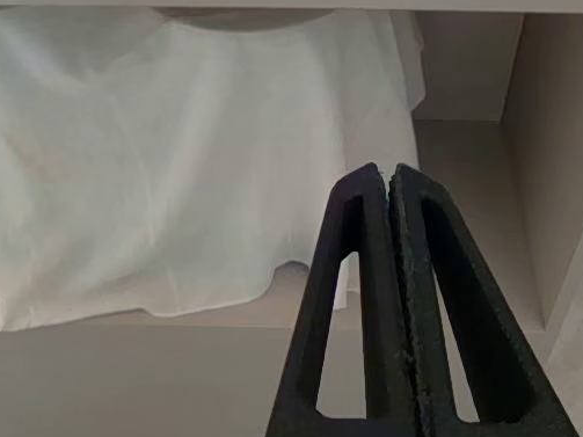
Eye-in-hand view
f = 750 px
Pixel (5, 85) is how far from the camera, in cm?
70.2
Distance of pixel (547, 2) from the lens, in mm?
501
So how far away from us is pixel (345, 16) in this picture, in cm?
64.8
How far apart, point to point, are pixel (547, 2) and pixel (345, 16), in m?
0.195
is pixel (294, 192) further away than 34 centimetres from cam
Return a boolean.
True
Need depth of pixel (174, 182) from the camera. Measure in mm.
742
